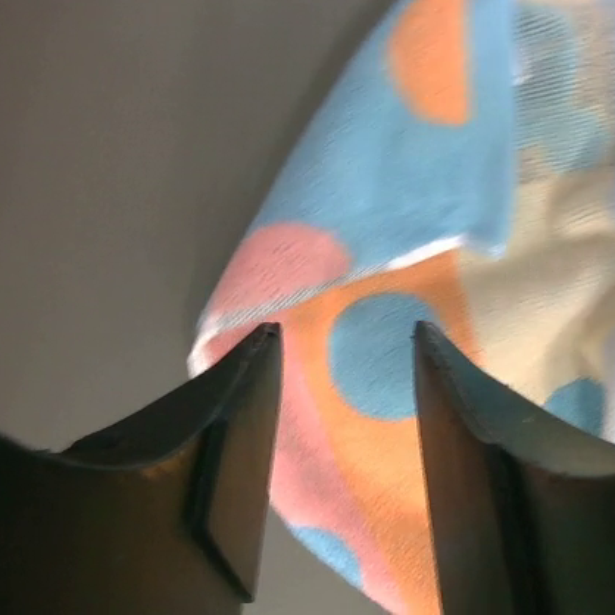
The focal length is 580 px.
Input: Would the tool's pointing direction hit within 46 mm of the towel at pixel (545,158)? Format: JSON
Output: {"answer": false}
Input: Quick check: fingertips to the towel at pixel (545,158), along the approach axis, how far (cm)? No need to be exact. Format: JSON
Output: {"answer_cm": 7}
